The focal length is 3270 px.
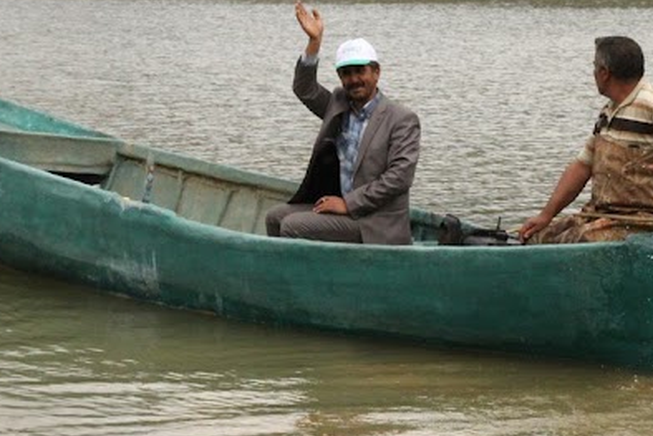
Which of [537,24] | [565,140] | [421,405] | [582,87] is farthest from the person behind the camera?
[537,24]

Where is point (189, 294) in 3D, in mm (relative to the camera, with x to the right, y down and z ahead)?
(-676, 377, 16178)

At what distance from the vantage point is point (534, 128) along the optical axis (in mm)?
28346

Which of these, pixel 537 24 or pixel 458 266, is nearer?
pixel 458 266

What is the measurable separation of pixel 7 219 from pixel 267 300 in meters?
2.49

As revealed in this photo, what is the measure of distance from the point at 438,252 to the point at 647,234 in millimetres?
1122

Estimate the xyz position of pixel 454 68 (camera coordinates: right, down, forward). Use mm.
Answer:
(1441, -1674, 36694)

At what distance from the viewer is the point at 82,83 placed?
1314 inches

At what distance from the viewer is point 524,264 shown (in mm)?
13967

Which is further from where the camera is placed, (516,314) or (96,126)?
(96,126)

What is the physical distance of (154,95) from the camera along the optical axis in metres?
31.8

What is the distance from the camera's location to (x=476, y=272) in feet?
46.6

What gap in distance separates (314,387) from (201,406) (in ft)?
2.39

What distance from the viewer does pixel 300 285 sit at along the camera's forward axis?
599 inches

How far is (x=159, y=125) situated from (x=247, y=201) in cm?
995

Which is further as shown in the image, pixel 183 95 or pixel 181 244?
pixel 183 95

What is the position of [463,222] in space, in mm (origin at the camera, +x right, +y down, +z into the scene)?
(667, 24, 15970)

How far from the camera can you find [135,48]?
3981 centimetres

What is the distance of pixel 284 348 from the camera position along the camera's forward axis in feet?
50.1

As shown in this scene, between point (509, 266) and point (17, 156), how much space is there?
595cm

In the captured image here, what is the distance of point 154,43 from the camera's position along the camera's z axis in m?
40.8

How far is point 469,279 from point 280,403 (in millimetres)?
1081

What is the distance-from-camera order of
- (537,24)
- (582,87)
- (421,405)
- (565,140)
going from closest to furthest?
(421,405) < (565,140) < (582,87) < (537,24)
